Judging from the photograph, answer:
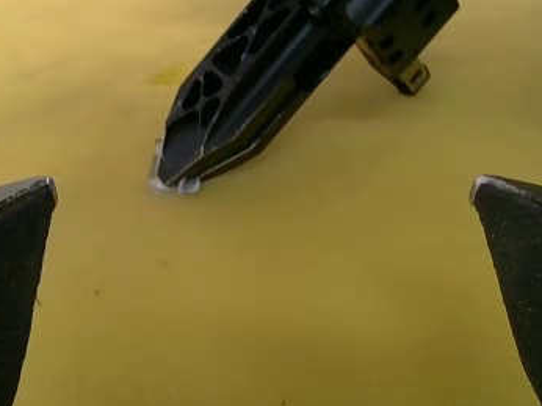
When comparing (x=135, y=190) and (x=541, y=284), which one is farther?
(x=135, y=190)

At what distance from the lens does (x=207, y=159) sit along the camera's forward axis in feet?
0.642

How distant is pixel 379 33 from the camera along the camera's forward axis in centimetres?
18.4

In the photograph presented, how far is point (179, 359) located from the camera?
6.11 inches

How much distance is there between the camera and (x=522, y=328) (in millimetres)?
94

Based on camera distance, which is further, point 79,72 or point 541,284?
point 79,72

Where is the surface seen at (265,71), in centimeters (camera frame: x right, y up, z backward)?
(-0.2, 3.9, -18.5)

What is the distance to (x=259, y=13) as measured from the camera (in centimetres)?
19.2

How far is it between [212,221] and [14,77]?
14.1 centimetres

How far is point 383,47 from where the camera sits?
0.634 feet

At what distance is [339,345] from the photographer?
156 millimetres

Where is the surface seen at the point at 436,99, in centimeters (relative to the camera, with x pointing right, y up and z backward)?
(6.2, 3.9, -23.9)

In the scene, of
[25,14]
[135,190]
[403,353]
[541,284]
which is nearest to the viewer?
[541,284]

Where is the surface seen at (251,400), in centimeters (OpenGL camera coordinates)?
(-0.5, -4.4, -14.7)

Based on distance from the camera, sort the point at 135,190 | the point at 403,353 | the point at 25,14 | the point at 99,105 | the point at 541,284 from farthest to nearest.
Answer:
the point at 25,14 > the point at 99,105 > the point at 135,190 > the point at 403,353 > the point at 541,284

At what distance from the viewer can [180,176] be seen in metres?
0.198

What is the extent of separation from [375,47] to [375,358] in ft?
0.302

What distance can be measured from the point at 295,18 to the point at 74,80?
12.6 cm

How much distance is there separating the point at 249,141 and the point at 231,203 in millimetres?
21

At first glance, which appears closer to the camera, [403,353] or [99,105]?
[403,353]

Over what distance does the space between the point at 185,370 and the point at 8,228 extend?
3.22 inches

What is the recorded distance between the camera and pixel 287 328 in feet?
0.527
